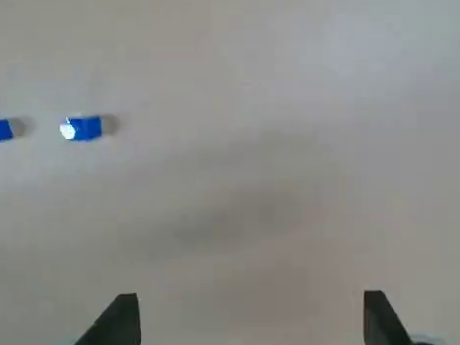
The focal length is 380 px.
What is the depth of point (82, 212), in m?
0.603
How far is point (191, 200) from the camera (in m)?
0.588
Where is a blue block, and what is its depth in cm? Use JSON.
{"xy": [85, 128], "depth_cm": 53.5}
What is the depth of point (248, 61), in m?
0.543
